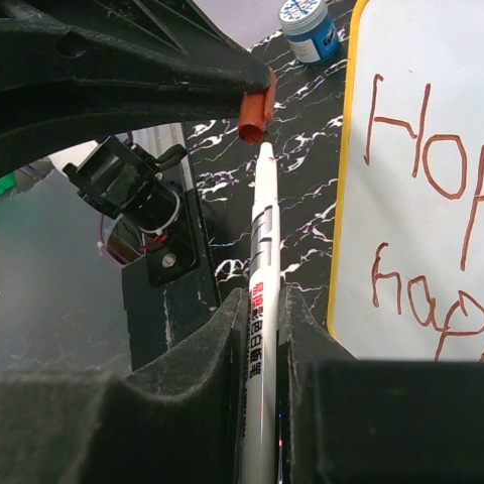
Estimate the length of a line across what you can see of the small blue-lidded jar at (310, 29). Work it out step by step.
True size: about 6.2 cm
Opposite edges: (287, 37), (332, 22)
Size in pixels = sqrt((332 - 287)^2 + (37 - 22)^2) = 47 px
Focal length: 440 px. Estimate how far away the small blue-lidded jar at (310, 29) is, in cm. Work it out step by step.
Depth = focal length * true size / size in pixels = 440 * 6.2 / 47 = 58.0 cm
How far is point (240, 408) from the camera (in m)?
0.108
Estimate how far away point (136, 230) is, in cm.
59.7
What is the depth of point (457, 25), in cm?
20.8
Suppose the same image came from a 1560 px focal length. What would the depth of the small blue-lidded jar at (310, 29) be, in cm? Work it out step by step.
Depth = focal length * true size / size in pixels = 1560 * 6.2 / 47 = 205.8 cm
